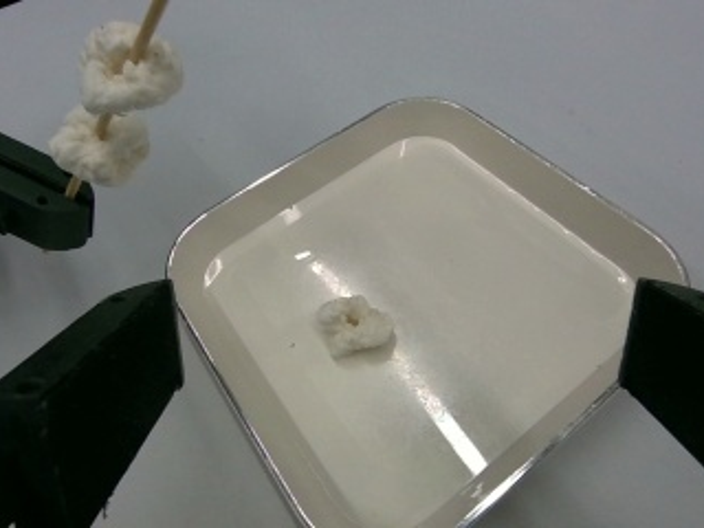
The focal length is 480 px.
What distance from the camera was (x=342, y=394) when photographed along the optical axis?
0.17 meters

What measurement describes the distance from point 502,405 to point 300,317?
80 millimetres

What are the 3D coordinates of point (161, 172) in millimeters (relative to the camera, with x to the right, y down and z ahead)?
(-99, -48, 250)

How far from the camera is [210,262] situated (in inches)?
8.16

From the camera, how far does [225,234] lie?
0.689ft

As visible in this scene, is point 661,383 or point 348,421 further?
point 348,421

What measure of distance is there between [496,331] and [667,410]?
0.292ft

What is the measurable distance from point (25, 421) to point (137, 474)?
124 mm

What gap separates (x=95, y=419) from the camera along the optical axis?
0.07m

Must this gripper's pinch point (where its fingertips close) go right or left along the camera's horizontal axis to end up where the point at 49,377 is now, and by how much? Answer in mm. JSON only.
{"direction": "left", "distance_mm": 47}

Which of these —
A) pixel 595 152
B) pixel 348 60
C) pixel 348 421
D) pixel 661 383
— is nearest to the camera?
pixel 661 383

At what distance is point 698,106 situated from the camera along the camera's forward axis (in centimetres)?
22.6

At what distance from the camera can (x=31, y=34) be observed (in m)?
0.36

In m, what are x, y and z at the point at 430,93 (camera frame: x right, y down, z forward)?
(0.042, -0.092, 0.257)

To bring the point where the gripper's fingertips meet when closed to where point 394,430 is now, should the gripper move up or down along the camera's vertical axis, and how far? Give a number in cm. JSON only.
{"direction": "down", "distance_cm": 4.8}

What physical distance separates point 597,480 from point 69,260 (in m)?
0.23

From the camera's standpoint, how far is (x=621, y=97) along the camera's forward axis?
236 mm

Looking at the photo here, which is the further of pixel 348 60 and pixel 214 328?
pixel 348 60

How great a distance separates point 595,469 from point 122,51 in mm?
173

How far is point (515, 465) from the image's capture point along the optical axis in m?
0.13

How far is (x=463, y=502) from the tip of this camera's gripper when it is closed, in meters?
0.07

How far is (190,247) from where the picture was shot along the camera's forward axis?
0.655 feet

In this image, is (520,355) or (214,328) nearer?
(520,355)

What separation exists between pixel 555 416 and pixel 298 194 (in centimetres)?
14.0

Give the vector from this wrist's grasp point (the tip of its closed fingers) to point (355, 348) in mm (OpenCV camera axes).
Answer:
(-8, 24, 57)

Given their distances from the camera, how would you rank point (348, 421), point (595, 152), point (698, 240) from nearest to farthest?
point (348, 421)
point (698, 240)
point (595, 152)

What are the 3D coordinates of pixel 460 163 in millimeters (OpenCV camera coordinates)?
(51, -47, 222)
